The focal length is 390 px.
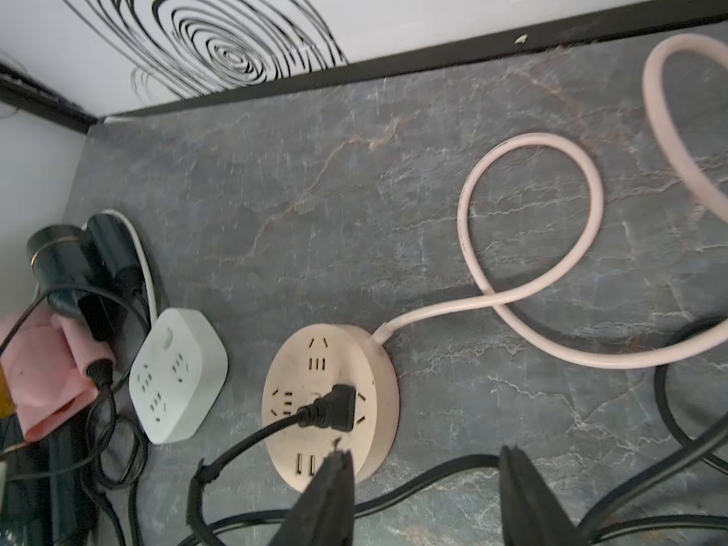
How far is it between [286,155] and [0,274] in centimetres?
58.1

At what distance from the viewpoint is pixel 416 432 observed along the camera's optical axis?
273 millimetres

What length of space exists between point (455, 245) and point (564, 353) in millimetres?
102

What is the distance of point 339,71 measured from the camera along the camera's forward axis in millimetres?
402

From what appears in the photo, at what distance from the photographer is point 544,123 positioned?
24.8 cm

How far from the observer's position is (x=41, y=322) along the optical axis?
0.559 metres

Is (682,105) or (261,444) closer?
(682,105)

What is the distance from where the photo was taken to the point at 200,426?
41.0 cm

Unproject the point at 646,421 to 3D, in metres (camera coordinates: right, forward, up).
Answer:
(0.153, 0.192, -0.075)

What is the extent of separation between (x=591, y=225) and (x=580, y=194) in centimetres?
2.4

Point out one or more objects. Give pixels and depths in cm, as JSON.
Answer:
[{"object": "white square power strip", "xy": [177, 377], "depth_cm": 39.3}]

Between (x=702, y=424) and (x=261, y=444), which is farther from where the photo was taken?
(x=261, y=444)

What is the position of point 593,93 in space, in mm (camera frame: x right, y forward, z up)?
(153, 230, 112)

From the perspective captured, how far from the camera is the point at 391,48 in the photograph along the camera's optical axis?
1.202 ft

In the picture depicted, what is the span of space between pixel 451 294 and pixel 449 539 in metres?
0.145

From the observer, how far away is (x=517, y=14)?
282 mm

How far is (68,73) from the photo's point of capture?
63.3 cm

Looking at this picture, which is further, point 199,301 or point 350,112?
point 199,301
